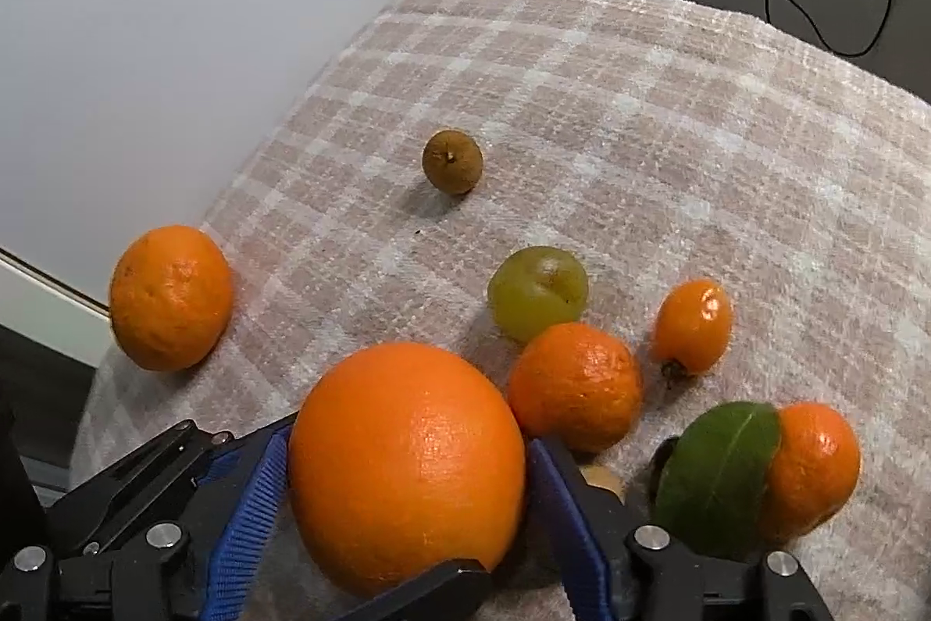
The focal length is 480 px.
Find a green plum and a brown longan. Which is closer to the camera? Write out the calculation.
Green plum: pixel (537, 292), depth ≈ 14.3 cm
Brown longan: pixel (451, 161), depth ≈ 18.4 cm
Depths: 14.3 < 18.4
Answer: green plum
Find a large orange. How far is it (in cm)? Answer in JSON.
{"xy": [408, 463], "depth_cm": 10.2}
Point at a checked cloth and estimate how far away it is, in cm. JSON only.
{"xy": [711, 155], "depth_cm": 15.1}
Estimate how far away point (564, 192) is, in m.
0.177
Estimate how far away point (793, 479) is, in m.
0.078
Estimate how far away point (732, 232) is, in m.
0.139
